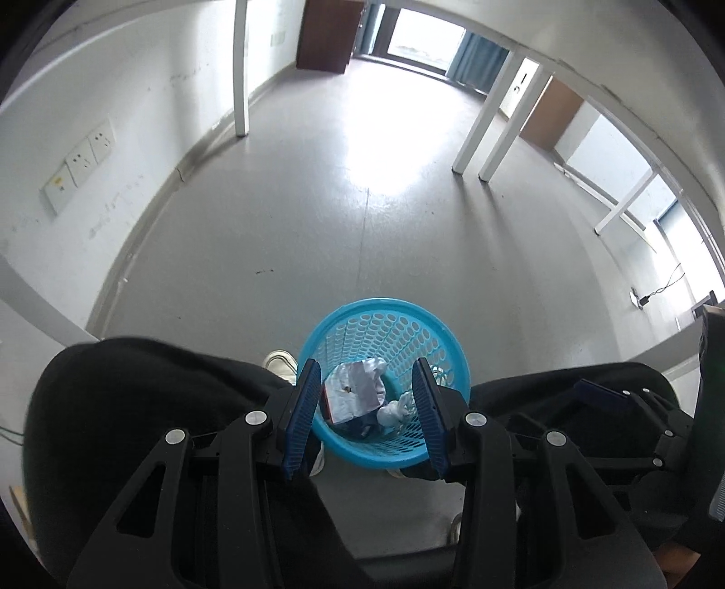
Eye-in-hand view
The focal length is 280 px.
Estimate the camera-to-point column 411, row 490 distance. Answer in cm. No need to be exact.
54 cm
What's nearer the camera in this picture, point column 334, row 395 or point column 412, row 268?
Point column 334, row 395
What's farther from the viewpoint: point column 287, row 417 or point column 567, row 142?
Point column 567, row 142
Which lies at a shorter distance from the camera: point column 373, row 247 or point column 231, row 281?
Point column 231, row 281
